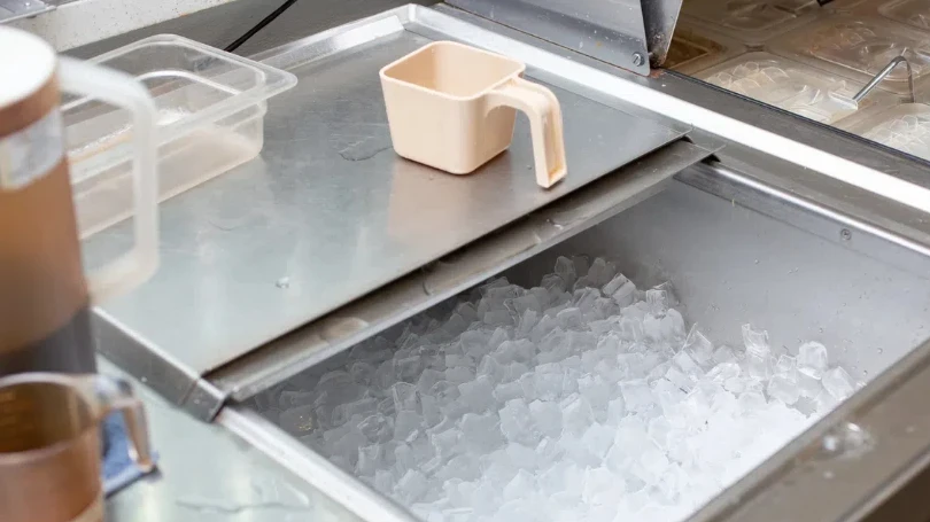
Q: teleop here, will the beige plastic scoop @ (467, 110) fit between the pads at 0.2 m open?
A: Yep.
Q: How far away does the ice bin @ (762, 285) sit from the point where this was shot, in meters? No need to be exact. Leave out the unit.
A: 1.38
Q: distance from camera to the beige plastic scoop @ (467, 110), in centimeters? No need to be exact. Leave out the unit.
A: 128
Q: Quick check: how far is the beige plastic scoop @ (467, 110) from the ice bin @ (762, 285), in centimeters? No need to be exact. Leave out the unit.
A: 29
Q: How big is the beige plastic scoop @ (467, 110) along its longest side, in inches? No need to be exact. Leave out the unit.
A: 6
